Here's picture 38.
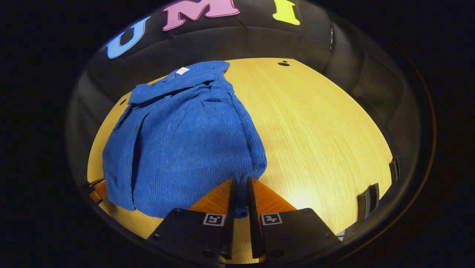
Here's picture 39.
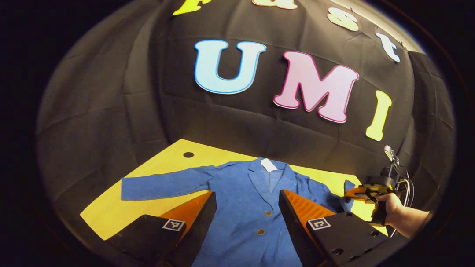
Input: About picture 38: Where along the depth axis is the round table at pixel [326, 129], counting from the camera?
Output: 18.6 cm.
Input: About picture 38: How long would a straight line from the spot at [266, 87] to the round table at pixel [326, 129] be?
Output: Roughly 19.4 cm.
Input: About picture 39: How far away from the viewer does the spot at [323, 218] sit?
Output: Roughly 6.5 cm from the viewpoint.
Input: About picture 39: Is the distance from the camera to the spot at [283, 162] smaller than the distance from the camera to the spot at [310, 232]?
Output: No.
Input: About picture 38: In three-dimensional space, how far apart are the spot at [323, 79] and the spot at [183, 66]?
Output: Close to 66.2 cm.
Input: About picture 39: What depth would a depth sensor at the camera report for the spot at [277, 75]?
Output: It's roughly 49.2 cm from the lens.
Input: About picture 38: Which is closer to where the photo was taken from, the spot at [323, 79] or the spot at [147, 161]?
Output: It looks like the spot at [147, 161] is nearer.
